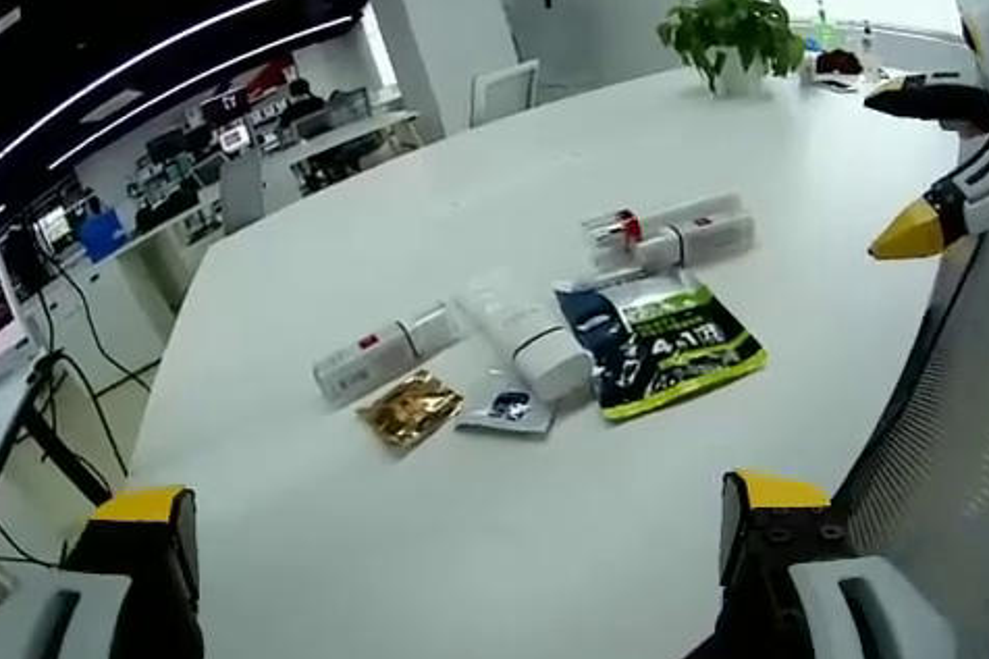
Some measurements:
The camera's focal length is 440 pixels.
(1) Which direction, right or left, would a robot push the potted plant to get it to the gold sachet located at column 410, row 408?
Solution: left
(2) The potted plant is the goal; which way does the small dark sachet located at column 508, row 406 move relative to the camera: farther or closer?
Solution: farther
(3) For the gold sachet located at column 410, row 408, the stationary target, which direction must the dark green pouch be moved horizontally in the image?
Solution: left
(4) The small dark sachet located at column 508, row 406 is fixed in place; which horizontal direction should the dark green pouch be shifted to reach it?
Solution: left
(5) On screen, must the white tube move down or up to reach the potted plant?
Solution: up
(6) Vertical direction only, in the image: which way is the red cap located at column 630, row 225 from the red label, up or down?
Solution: up
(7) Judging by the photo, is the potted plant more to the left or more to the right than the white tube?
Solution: right
